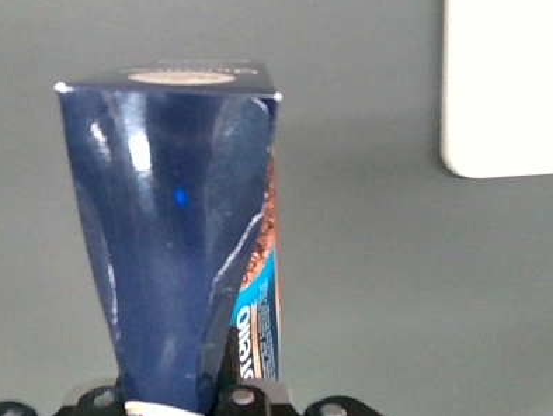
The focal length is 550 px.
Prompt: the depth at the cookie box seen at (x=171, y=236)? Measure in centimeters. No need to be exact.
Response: About 11 centimeters from the camera.

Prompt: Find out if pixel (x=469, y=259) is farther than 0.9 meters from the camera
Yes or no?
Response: No.

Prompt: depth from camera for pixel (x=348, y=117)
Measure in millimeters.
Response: The depth is 580 millimeters.

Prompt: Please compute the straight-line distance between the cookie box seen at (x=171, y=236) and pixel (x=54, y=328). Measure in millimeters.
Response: About 610 millimeters, straight-line.

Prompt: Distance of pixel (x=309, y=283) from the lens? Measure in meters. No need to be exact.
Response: Its depth is about 0.65 meters.

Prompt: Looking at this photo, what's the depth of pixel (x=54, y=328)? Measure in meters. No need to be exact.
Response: The camera is 0.65 meters from pixel (x=54, y=328).

